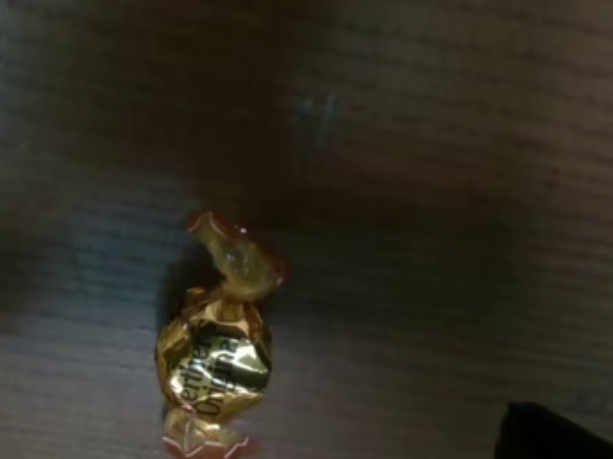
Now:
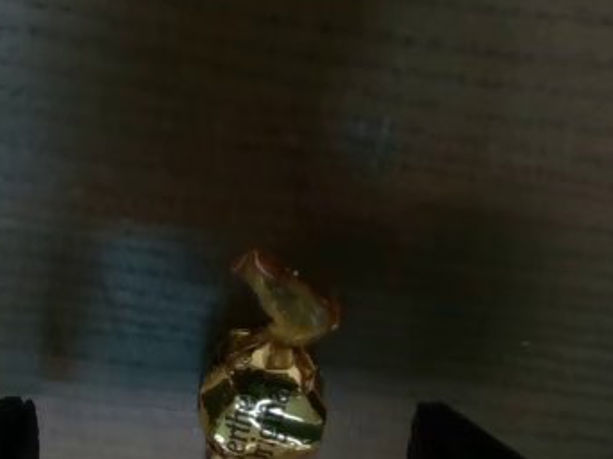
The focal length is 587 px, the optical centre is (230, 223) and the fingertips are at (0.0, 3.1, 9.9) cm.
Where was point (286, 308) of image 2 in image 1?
[238, 265]
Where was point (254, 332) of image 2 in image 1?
[208, 290]
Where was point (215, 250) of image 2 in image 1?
[173, 214]
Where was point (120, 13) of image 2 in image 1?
out of view
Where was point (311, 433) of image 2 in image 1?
[258, 381]
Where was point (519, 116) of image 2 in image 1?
[449, 99]
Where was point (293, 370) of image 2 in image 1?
[243, 323]
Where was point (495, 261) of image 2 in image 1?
[428, 231]
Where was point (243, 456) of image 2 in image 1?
[196, 404]
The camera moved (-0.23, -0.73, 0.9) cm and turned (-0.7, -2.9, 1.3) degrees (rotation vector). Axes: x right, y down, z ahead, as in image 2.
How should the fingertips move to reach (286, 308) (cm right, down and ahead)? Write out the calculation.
In image 1: (238, 265)
Lens distortion: small
With the camera's turn undone = (238, 265) rotated by (0.7, 2.9, -1.3) degrees = (269, 257)
Shift in y = 257 - 308 = -51 px
Pixels from centre = 257 - 223 = 34 px
Depth = (focal length × move down - pixels from centre × move ahead) / shift = (587 × (-0.73) - 34 × 0.9) / (-51) = (-428.51 - 30.6) / (-51) = -459.11 / (-51) = 9.0 cm
Right of the camera = (x - centre x) × depth / focal length = (286 - 230) × 9.0 / 587 = 0.9 cm
Down from the camera = (y - centre y) × depth / focal length = (308 - 223) × 9.0 / 587 = 1.3 cm
From the fingertips = (right, down, depth) - fingertips = (0.9, 1.3, 9.0) - (0.0, 3.1, 9.9) = (0.9, -1.8, -0.9) cm
Between the fingers? no
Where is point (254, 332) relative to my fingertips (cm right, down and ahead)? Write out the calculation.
In image 1: (208, 290)
Lens distortion: small
With the camera's turn undone = (208, 290) rotated by (0.7, 2.9, -1.3) degrees = (239, 283)
Shift in y = 283 - 332 = -49 px
Pixels from centre = 283 - 223 = 60 px
Depth = (focal length × move down - pixels from centre × move ahead) / shift = (587 × (-0.73) - 60 × 0.9) / (-49) = (-428.51 - 54) / (-49) = -482.51 / (-49) = 9.8 cm
Right of the camera = (x - centre x) × depth / focal length = (254 - 230) × 9.8 / 587 = 0.4 cm
Down from the camera = (y - centre y) × depth / focal length = (332 - 223) × 9.8 / 587 = 1.8 cm
From the fingertips = (right, down, depth) - fingertips = (0.4, 1.8, 9.8) - (0.0, 3.1, 9.9) = (0.4, -1.3, -0.1) cm
Between the fingers? maybe
